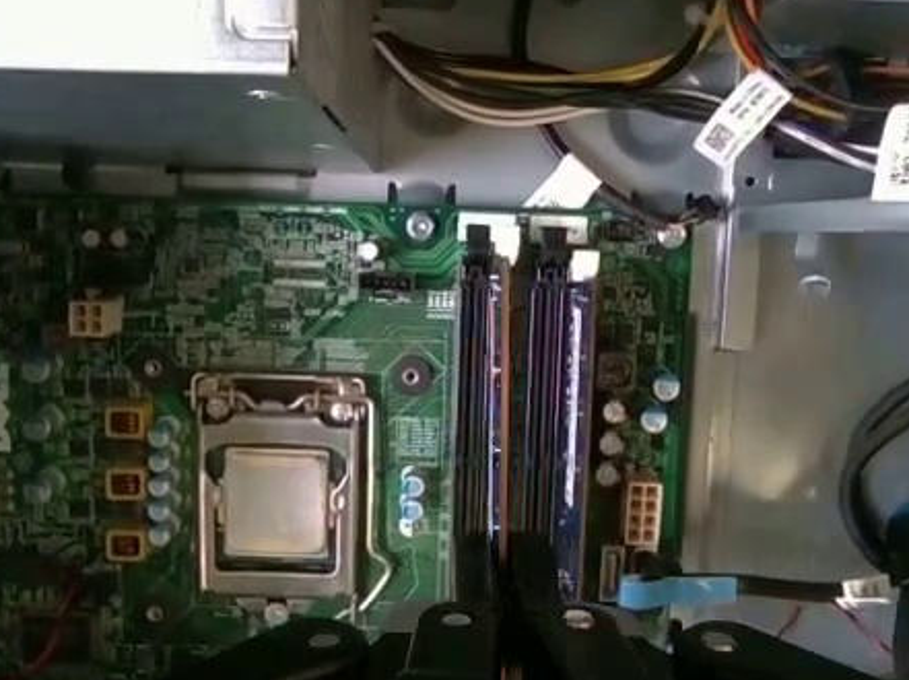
Query: In a horizontally flipped print of this photo, which half, right or left, should you tell a friend to check for the processor socket at (285, 437)?
Result: Right
Query: If you covered the half of the photo that does show the processor socket at (285, 437), which half would stay visible, left or right?
Result: Right
